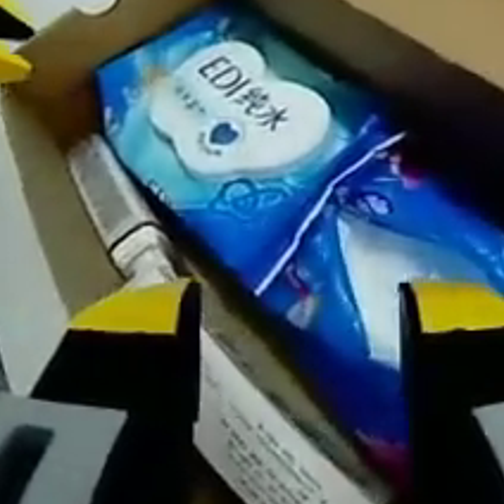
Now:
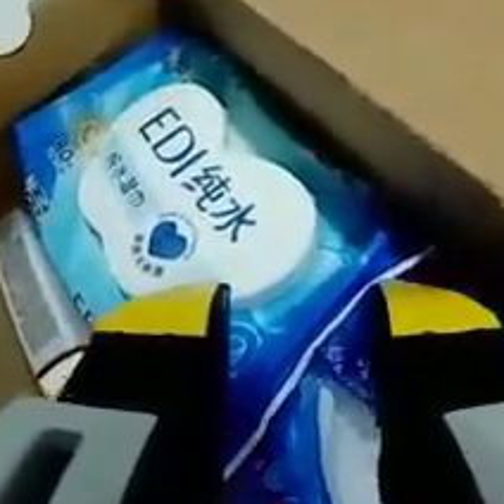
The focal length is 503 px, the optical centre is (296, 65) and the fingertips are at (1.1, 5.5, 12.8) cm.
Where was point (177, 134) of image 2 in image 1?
[228, 71]
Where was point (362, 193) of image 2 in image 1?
[365, 98]
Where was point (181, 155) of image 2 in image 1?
[232, 83]
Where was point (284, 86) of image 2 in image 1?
[311, 35]
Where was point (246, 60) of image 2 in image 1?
[281, 22]
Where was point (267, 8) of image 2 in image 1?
out of view
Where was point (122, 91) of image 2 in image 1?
[182, 48]
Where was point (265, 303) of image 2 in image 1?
[292, 171]
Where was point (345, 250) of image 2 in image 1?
[351, 136]
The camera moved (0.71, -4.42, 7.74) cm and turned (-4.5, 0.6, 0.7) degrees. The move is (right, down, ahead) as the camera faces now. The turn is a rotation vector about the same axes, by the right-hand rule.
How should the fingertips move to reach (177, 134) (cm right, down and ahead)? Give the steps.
Same point in image 1: (228, 71)
Lens distortion: small
Corrected for the turn = (228, 71) rotated by (4.5, -0.6, -0.7) degrees = (222, 32)
Parallax in y = 32 − 134 = -102 px
Pixels from centre = 32 − 65 = -33 px
Depth = (focal length × move down − pixels from centre × move ahead) ÷ parallax = (503 × (-4.42) − (-33) × 7.74) ÷ (-102) = (-2223.26 − (-255.42)) ÷ (-102) = -1967.84 ÷ (-102) = 19.3 cm
Right of the camera ≈ -4.7 cm
Down from the camera ≈ 2.7 cm
From the fingertips = (right, down, depth) − fingertips = (-4.7, 2.7, 19.3) − (1.1, 5.5, 12.8) = (-5.8, -2.8, 6.5) cm
Between the fingers? no
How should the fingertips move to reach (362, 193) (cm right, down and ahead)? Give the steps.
Same point in image 1: (365, 98)
Lens distortion: small
Corrected for the turn = (365, 98) rotated by (4.5, -0.6, -0.7) degrees = (360, 58)
Parallax in y = 58 − 193 = -135 px
Pixels from centre = 58 − 65 = -7 px
Depth = (focal length × move down − pixels from centre × move ahead) ÷ parallax = (503 × (-4.42) − (-7) × 7.74) ÷ (-135) = (-2223.26 − (-54.18)) ÷ (-135) = -2169.08 ÷ (-135) = 16.1 cm
Right of the camera = (x − centre x) × depth ÷ focal length = (362 − 296) × 16.1 ÷ 503 = 2.1 cm
Down from the camera = (y − centre y) × depth ÷ focal length = (193 − 65) × 16.1 ÷ 503 = 4.1 cm
From the fingertips = (right, down, depth) − fingertips = (2.1, 4.1, 16.1) − (1.1, 5.5, 12.8) = (1.0, -1.4, 3.3) cm
Between the fingers? no
